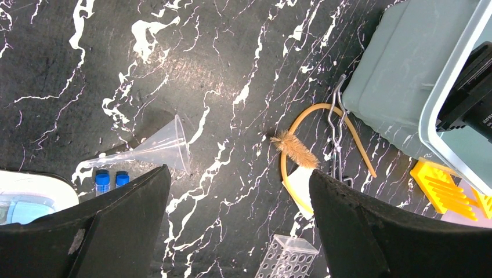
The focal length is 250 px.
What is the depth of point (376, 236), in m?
0.075
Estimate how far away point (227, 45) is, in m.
0.285
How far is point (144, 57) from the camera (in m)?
0.250
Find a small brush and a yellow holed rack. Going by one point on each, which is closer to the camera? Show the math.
Small brush: pixel (288, 143), depth: about 33.0 cm
Yellow holed rack: pixel (445, 194), depth: about 56.4 cm
Compare the depths: 33.0 < 56.4
Answer: small brush
